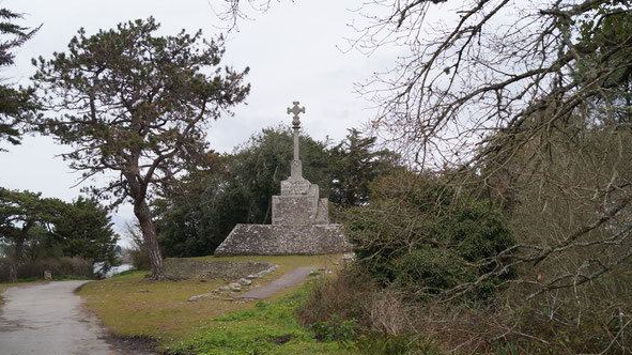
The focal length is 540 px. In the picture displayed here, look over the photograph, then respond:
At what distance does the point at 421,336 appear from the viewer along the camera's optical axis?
7060mm

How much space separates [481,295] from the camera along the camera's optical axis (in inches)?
383

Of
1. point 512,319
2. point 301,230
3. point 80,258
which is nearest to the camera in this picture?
point 512,319

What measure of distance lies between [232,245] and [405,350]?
20.2m

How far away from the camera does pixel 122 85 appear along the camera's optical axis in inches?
820

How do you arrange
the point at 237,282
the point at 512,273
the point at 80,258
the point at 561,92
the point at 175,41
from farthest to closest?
1. the point at 80,258
2. the point at 175,41
3. the point at 237,282
4. the point at 512,273
5. the point at 561,92

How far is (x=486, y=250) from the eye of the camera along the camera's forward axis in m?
10.5

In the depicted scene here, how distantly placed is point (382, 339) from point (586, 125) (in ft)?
13.4

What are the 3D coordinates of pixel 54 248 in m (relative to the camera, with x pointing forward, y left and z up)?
(32.17, 15.82, -4.29)

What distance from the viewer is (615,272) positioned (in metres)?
6.11

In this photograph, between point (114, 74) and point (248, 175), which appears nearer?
point (114, 74)

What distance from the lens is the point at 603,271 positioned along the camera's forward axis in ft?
15.5

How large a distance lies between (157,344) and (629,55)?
29.3 feet

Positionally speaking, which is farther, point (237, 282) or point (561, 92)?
point (237, 282)

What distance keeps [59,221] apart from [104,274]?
666cm

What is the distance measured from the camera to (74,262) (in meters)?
32.6

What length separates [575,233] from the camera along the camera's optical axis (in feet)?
17.1

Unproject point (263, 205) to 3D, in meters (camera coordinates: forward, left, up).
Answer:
(38.23, 3.72, -2.01)

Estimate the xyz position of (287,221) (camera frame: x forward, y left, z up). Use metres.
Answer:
(29.58, 1.59, -2.43)

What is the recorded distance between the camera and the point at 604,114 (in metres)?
4.48

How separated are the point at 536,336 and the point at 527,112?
2916 millimetres

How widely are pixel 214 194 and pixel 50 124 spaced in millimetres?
17463

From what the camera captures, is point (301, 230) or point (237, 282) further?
point (301, 230)
